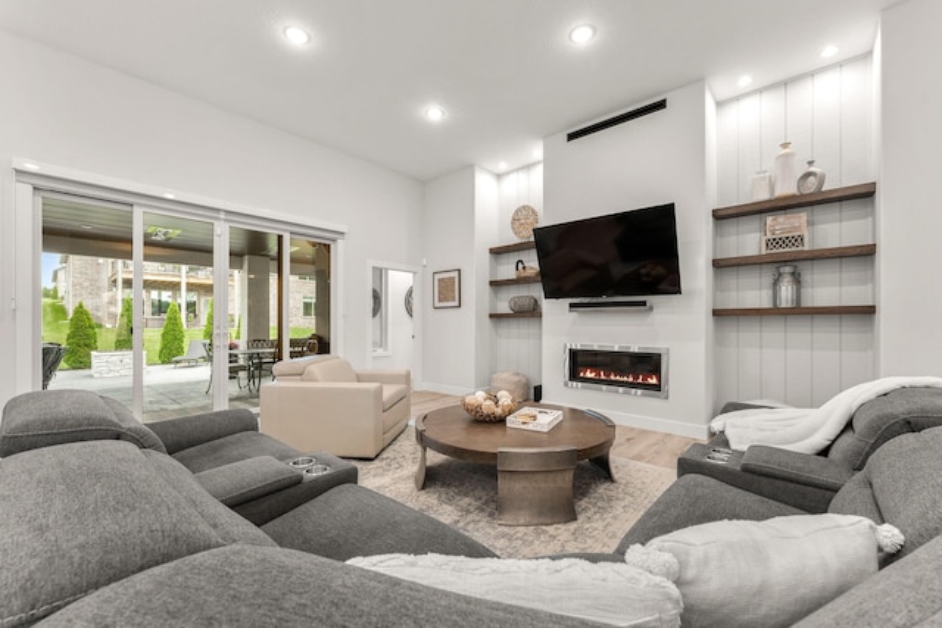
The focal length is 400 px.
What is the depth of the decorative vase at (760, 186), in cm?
358.2
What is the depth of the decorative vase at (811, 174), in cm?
337.3
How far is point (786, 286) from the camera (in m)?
3.488
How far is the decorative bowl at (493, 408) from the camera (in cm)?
272.5
